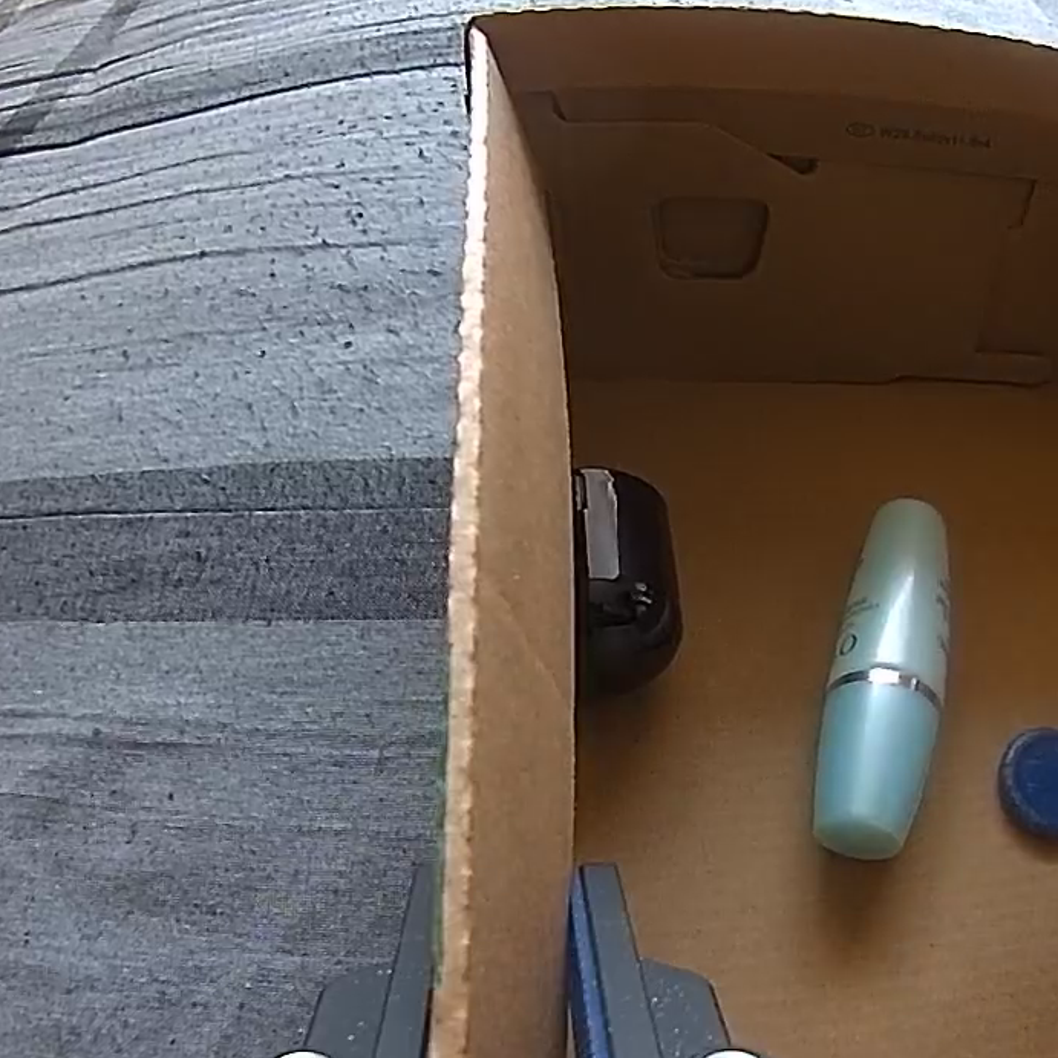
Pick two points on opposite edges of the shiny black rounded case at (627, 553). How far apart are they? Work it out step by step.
Physical size ~ 4.8 cm
Edge pixels: (626, 471), (629, 690)
Size in pixels = sqrt((629 - 626)**2 + (690 - 471)**2) = 219 px
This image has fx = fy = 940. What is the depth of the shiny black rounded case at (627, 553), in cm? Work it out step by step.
Depth = focal length * physical size / size in pixels = 940 * 4.8 / 219 = 20.6 cm
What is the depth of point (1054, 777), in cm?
18.9
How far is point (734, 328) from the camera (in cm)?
24.8
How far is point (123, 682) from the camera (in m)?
0.224
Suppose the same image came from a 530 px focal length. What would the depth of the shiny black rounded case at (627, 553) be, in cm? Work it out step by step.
Depth = focal length * physical size / size in pixels = 530 * 4.8 / 219 = 11.6 cm
